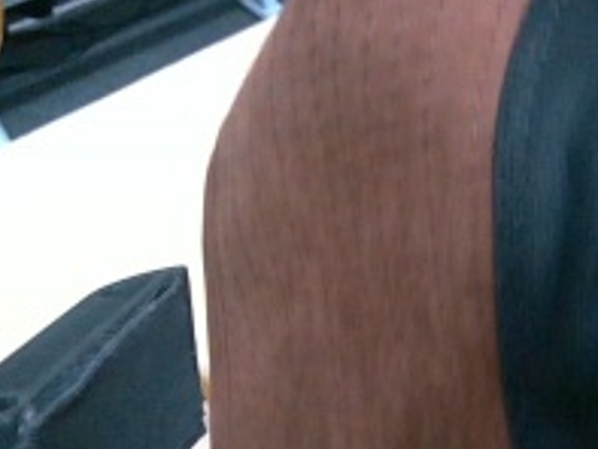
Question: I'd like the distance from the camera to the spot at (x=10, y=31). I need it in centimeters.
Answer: 205.5

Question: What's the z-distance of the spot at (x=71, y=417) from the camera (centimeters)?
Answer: 6.8

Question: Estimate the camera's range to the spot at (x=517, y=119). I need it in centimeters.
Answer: 11.4

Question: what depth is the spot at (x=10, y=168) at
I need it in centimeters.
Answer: 45.1

